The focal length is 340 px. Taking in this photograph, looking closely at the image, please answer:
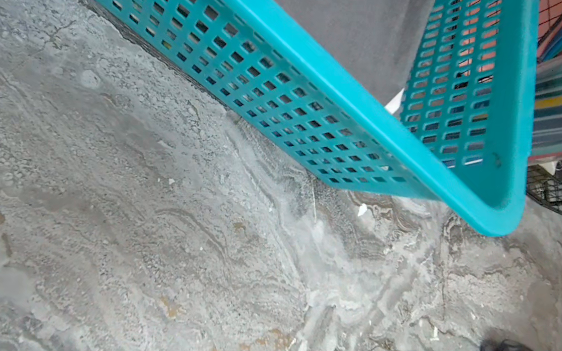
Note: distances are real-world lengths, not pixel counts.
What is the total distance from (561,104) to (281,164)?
0.183 metres

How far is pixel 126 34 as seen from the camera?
192 mm

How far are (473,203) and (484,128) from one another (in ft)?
0.227

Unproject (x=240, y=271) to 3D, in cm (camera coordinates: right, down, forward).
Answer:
(-2.7, 5.5, 20.8)

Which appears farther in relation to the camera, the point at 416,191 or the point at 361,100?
the point at 416,191

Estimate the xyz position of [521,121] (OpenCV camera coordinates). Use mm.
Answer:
(131, -28, 212)

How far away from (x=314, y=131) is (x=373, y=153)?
32mm

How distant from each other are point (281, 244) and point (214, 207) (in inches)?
2.06

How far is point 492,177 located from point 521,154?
0.068 feet

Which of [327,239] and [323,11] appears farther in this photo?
[327,239]

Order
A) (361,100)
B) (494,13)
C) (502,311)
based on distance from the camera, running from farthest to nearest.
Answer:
(502,311), (494,13), (361,100)

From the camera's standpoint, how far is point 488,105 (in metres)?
0.229

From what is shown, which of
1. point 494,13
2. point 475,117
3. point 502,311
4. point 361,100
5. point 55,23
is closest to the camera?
point 361,100

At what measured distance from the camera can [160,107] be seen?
19.6 centimetres

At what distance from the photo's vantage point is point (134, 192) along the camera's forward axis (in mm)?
178

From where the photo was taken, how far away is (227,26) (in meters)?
0.148

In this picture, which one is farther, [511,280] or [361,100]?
[511,280]

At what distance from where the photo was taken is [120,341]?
0.532 ft

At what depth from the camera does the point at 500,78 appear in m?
0.233

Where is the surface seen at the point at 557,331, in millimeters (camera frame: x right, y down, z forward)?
(289, 155, 413)

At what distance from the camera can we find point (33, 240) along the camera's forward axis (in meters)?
0.146

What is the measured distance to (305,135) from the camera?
7.92 inches

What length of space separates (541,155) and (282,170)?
18.3 centimetres
